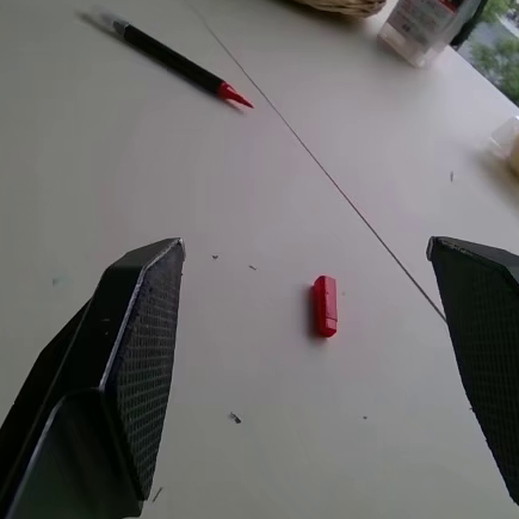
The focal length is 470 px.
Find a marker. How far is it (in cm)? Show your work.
Pixel: (130, 35)
Opposite edges: (102, 17), (248, 106)
Size in the image = √((248 - 102)² + (106 - 17)²) = 171 px
Actual size ≈ 11.9 cm
Distance from the camera = focal length × actual size / size in the image = 470 × 11.9 / 171 = 32.7 cm
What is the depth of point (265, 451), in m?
0.17
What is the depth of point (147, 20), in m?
0.34
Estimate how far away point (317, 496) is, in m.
0.17
